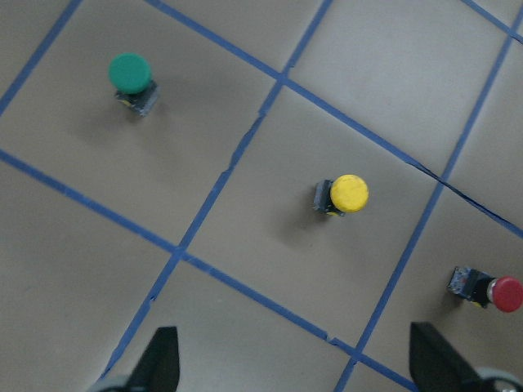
The yellow button @ (349, 191) is located 23.4 centimeters from the end effector's fingertips.
